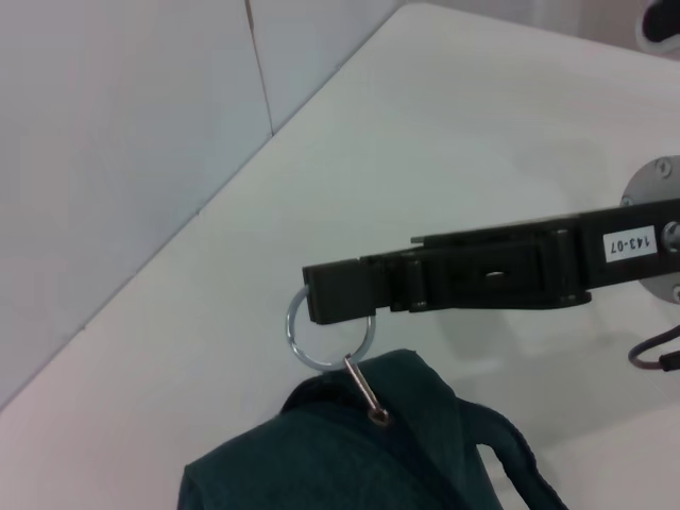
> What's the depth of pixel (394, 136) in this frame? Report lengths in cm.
58.1
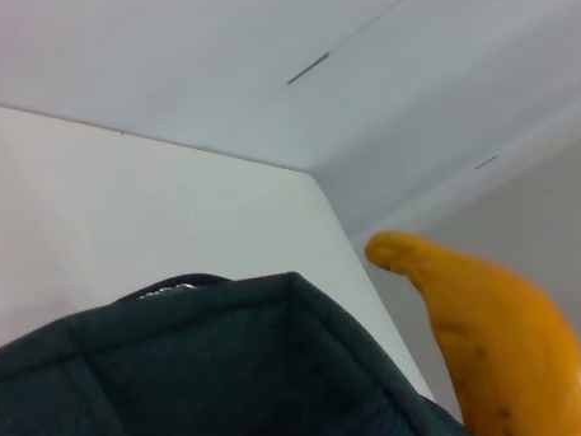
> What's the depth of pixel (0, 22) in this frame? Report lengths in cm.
41.8
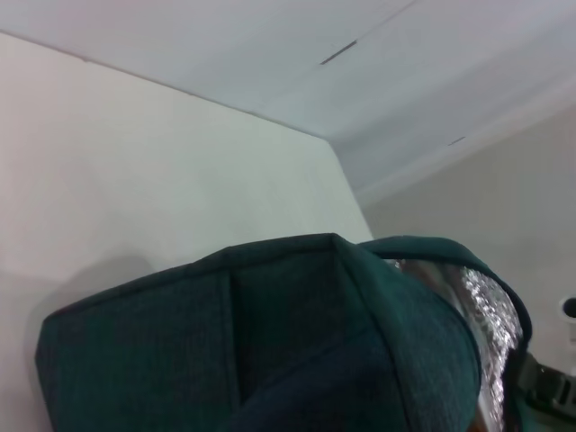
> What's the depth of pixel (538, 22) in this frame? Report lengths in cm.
68.6
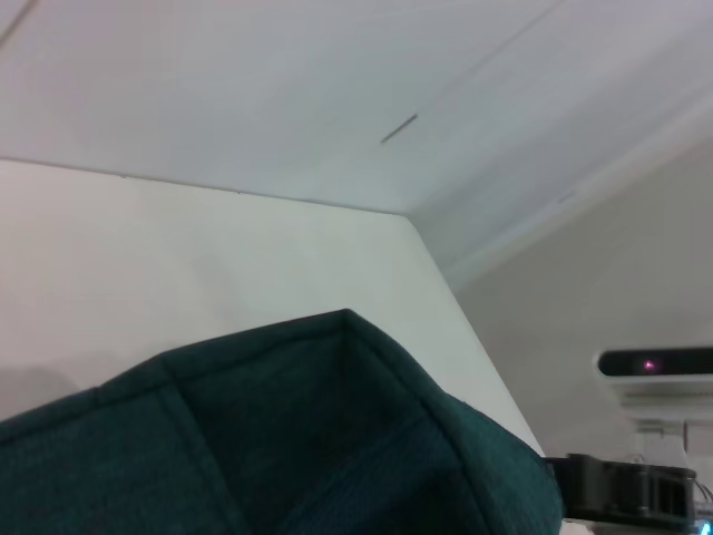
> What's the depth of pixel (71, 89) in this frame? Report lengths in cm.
38.6
